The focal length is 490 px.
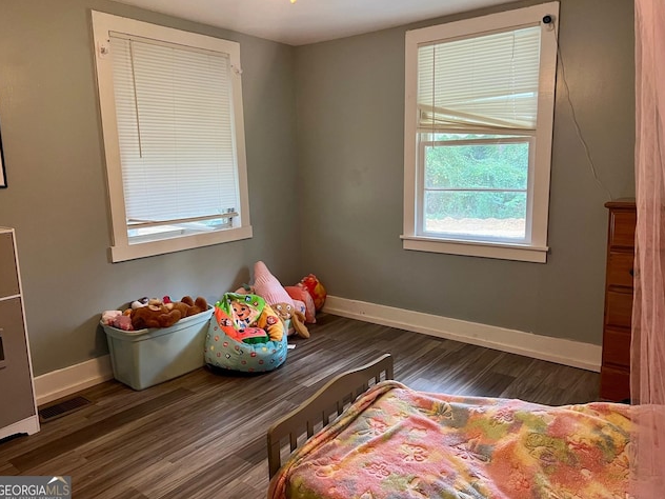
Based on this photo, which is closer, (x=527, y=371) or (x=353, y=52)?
(x=527, y=371)

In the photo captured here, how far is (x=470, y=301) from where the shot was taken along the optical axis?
12.0ft

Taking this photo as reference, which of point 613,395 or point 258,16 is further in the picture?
point 258,16

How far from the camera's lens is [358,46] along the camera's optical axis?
12.8ft

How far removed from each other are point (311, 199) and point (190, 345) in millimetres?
1786

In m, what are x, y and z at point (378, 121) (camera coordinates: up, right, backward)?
(1.02, 0.37, -3.89)

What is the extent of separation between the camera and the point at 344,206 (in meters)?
4.22

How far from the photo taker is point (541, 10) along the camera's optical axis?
120 inches

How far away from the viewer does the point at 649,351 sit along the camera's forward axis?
1.11 m

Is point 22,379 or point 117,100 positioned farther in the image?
point 117,100

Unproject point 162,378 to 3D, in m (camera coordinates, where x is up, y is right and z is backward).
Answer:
(-0.82, -1.08, -3.09)

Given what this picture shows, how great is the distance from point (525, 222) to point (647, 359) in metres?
2.35

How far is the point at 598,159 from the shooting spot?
3.00 meters

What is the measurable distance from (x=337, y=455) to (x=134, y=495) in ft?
3.68

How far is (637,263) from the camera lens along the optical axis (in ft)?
3.82

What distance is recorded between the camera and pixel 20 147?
8.81 ft

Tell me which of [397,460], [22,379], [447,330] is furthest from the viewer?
[447,330]

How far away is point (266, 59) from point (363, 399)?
125 inches

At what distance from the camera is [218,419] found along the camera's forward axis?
266 centimetres

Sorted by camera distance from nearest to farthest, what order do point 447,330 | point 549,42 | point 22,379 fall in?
1. point 22,379
2. point 549,42
3. point 447,330

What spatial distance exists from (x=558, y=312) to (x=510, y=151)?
1132mm

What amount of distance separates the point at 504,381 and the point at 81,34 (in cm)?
331

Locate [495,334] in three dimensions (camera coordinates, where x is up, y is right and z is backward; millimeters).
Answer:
(-619, 1188, -3566)
